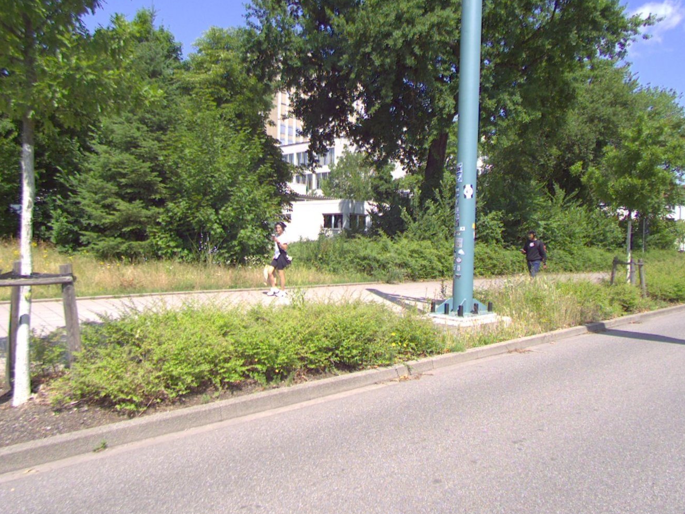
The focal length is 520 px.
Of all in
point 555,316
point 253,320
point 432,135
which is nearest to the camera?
point 253,320

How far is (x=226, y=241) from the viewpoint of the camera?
590 inches

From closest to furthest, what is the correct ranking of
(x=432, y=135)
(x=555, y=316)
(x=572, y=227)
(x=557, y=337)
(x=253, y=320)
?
(x=253, y=320) → (x=557, y=337) → (x=555, y=316) → (x=432, y=135) → (x=572, y=227)

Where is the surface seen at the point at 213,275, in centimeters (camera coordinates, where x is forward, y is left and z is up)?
(1258, 320, -45)

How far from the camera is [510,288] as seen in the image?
10.1m

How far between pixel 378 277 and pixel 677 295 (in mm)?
7756

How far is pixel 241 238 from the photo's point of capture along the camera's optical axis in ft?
46.6

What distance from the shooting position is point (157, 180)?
15.1 m

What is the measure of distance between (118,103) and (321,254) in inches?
470

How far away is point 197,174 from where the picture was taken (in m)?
15.8

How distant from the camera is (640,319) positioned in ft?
37.1

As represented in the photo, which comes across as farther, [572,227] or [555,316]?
[572,227]

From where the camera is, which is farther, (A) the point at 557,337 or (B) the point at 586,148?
(B) the point at 586,148

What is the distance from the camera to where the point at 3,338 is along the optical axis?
634 centimetres

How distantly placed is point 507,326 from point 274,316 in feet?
13.4

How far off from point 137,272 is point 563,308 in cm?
916

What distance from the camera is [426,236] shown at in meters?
18.4

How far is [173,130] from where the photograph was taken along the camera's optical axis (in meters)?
15.9

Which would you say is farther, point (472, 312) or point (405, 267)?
point (405, 267)

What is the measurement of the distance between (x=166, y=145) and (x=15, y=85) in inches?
497

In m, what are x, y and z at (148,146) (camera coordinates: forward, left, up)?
(14.73, 5.73, 3.12)

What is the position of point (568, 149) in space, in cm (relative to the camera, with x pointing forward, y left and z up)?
(2860, -1201, 555)

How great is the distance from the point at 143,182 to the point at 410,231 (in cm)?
909
